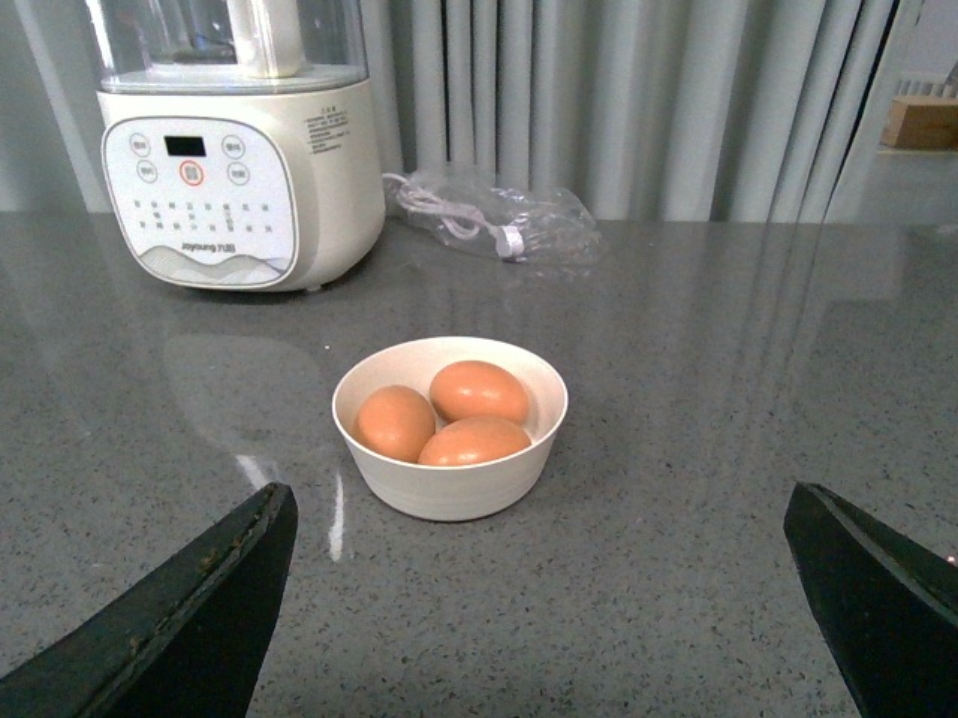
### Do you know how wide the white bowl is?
0.108 m

